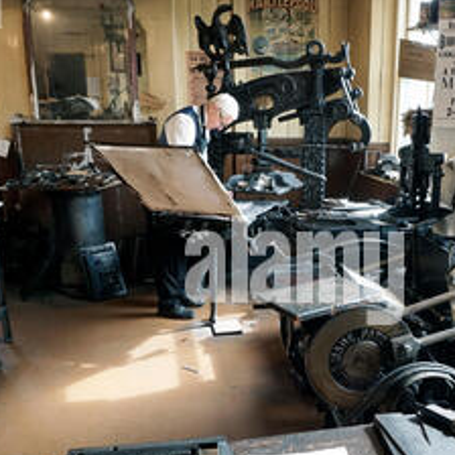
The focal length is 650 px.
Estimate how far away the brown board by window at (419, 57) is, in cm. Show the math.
Edges: (417, 41), (417, 81)
Actual size ≈ 30.4 cm
Apparent size = 81 − 41 = 40 px
Depth = focal length × actual size ÷ apparent size = 650 × 30.4 ÷ 40 = 494.0 cm
